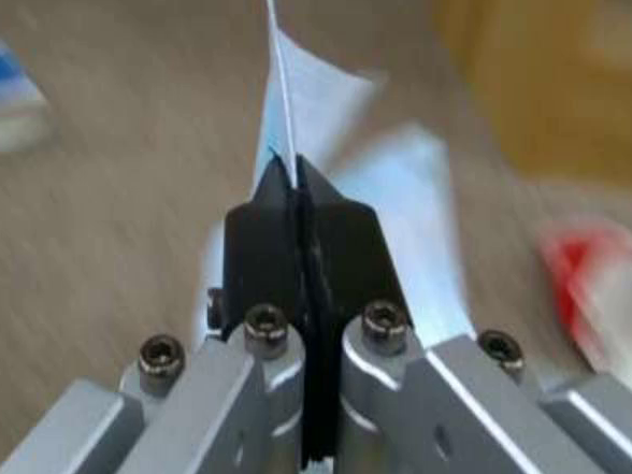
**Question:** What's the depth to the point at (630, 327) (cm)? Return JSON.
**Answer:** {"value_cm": 32.6}

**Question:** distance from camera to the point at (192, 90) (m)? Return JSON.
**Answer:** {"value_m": 0.503}

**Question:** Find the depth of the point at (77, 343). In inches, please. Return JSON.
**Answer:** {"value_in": 11.6}

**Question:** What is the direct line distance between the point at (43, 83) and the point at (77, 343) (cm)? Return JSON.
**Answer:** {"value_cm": 25.5}

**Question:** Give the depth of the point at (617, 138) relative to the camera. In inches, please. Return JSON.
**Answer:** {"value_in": 19.5}

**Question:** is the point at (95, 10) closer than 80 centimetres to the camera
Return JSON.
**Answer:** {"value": true}

